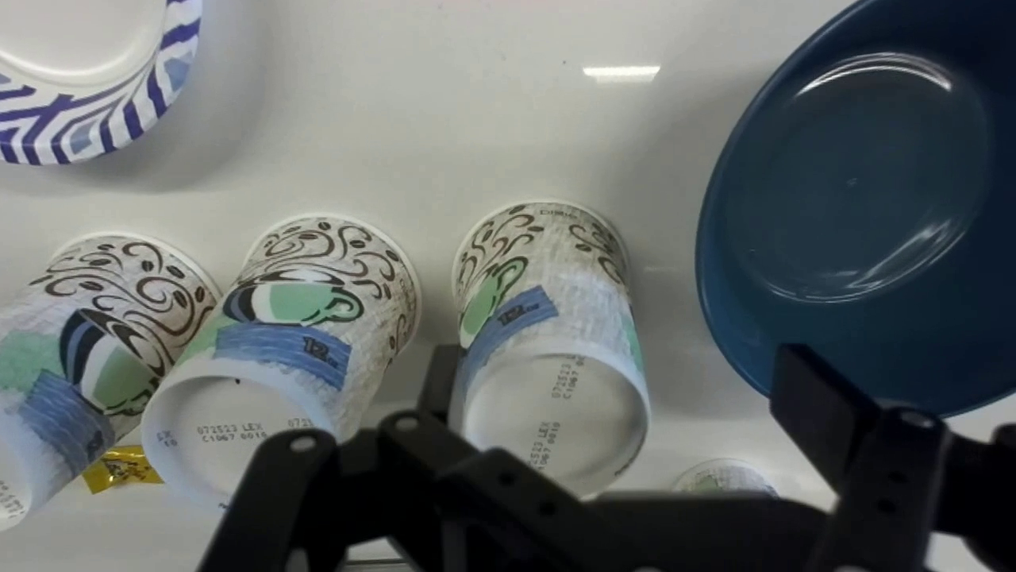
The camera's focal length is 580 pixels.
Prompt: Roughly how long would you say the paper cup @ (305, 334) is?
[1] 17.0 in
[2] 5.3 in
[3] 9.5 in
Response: 2

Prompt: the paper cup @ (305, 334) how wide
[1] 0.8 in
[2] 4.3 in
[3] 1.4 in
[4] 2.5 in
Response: 4

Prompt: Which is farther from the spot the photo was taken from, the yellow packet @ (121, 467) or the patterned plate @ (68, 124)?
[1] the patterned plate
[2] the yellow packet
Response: 2

